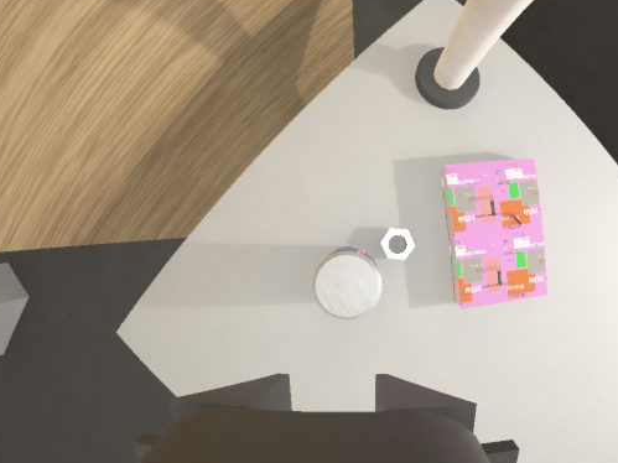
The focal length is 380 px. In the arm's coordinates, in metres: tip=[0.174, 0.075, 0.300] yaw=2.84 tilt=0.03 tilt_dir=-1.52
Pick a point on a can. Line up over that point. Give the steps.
Can: pixel (347, 284)
Spot straight below the gripper: (350, 288)
Gap right in the image ≈ -0.003 m
Gap up in the image ≈ 0.004 m
Image right, in the arm's axes = (cos(yaw), sin(yaw)) = (cos(2.84), sin(2.84)) = (-0.955, 0.297)
Image up, in the arm's axes = (-sin(yaw), cos(yaw)) = (-0.297, -0.955)
Move = gap right × image right + gap up × image up = -0.003 × (-0.955, 0.297) + 0.004 × (-0.297, -0.955) = (0.002, -0.005) m
New position = tip + move = (0.174, 0.075) + (0.002, -0.005) = (0.176, 0.070) m
Distance to move = √(0.002² + (-0.005)²) = 0.005 m
Lined up before the move (within 0.02 m)? 0.005 < 0.02, so yes
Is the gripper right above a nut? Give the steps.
Nut: pixel (406, 248)
Spot straight below the gripper: (350, 288)
Gap right in the image ≈ 0.069 m
Gap up in the image ≈ 0.036 m
Image right, in the arm's axes = (cos(yaw), sin(yaw)) = (cos(2.84), sin(2.84)) = (-0.955, 0.297)
Image up, in the arm's axes = (-sin(yaw), cos(yaw)) = (-0.297, -0.955)
Move = gap right × image right + gap up × image up = 0.069 × (-0.955, 0.297) + 0.036 × (-0.297, -0.955) = (-0.077, -0.014) m
New position = tip + move = (0.174, 0.075) + (-0.077, -0.014) = (0.097, 0.061) m
Distance to move = √((-0.077)² + (-0.014)²) = 0.078 m
Lined up (within 0.02 m)? 0.078 ≥ 0.02, so no
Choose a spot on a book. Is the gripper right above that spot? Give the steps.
Book: pixel (491, 232)
Spot straight below the gripper: (350, 288)
Gap right in the image ≈ 0.179 m
Gap up in the image ≈ 0.056 m
Image right, in the arm's axes = (cos(yaw), sin(yaw)) = (cos(2.84), sin(2.84)) = (-0.955, 0.297)
Image up, in the arm's axes = (-sin(yaw), cos(yaw)) = (-0.297, -0.955)
Move = gap right × image right + gap up × image up = 0.179 × (-0.955, 0.297) + 0.056 × (-0.297, -0.955) = (-0.188, 0.000) m
New position = tip + move = (0.174, 0.075) + (-0.188, 0.000) = (-0.014, 0.075) m
Distance to move = √((-0.188)² + 0.000²) = 0.188 m
Lined up (within 0.02 m)? 0.188 ≥ 0.02, so no
